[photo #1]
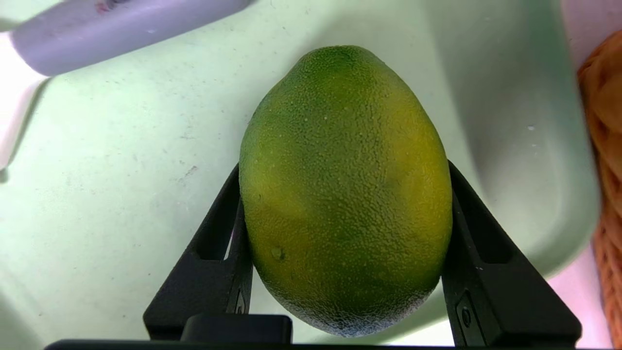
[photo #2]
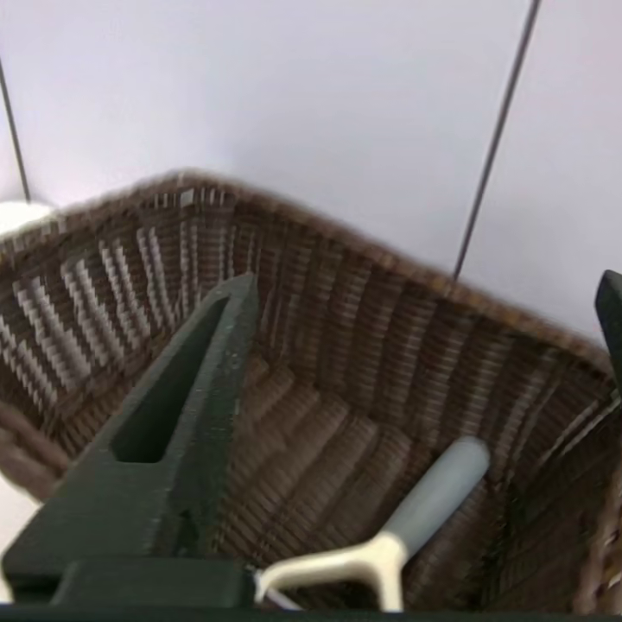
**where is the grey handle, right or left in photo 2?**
right

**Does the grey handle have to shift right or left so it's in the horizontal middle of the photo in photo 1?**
right

